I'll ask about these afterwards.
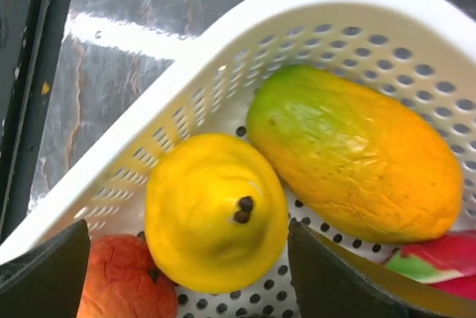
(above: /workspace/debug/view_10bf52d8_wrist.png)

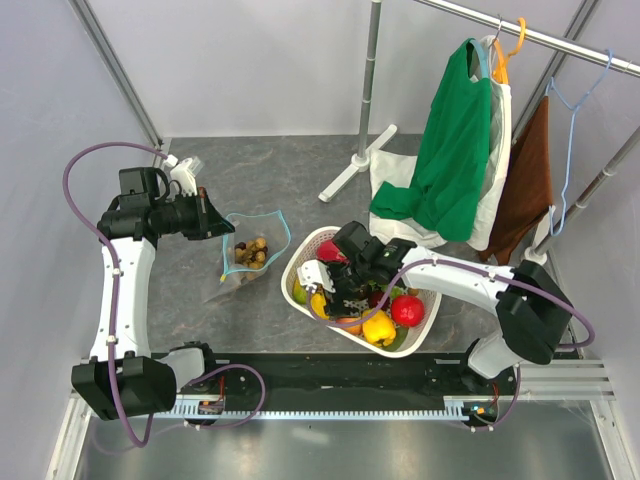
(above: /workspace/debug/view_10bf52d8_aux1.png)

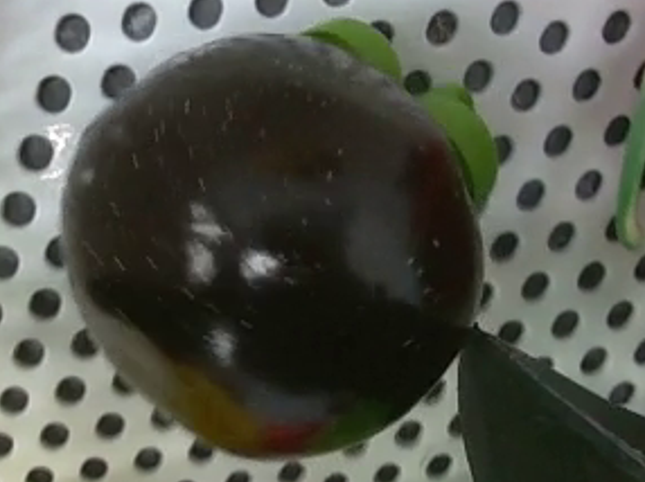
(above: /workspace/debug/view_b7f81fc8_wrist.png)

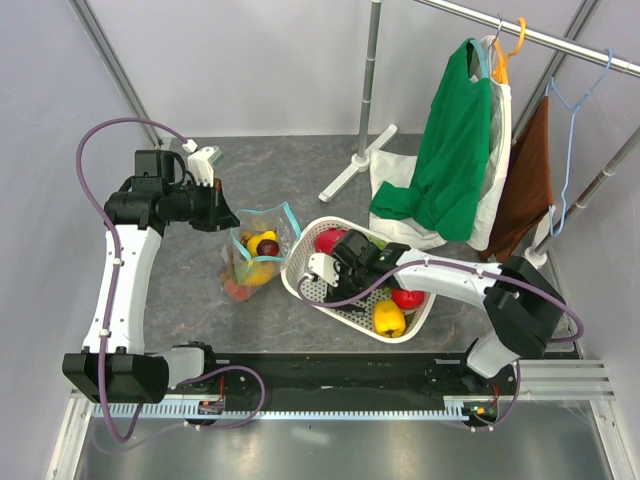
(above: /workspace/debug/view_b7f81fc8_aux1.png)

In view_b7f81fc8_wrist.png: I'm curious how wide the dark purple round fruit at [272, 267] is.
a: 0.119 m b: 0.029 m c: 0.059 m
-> c
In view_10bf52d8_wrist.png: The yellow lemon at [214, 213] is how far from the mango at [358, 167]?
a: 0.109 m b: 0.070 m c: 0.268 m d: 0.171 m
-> b
